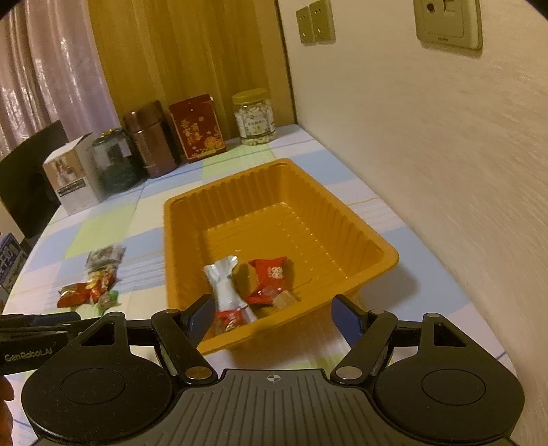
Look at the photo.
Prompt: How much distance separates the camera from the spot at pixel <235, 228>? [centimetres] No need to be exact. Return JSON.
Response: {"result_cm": 40}

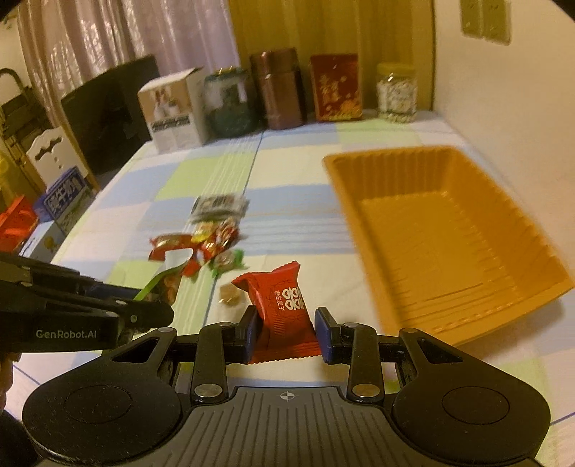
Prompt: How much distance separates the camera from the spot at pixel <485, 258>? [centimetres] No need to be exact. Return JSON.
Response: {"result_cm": 26}

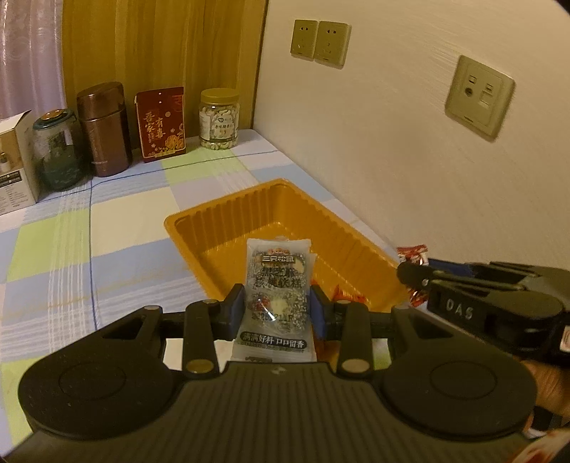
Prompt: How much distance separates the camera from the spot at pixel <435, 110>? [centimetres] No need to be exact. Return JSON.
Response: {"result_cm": 30}

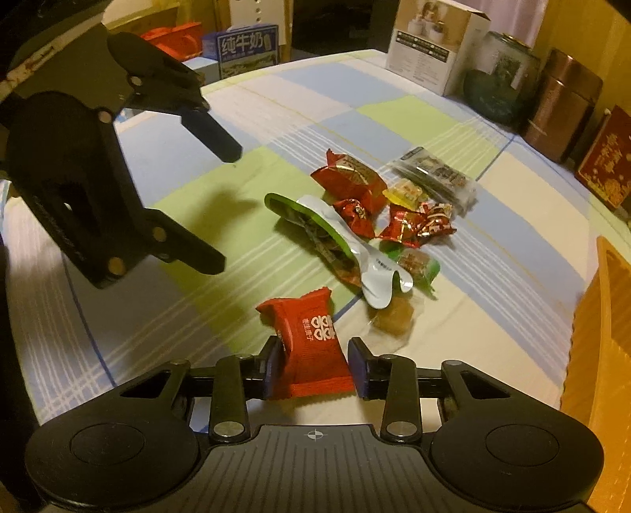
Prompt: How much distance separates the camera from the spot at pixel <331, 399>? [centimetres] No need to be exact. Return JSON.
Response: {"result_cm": 14}

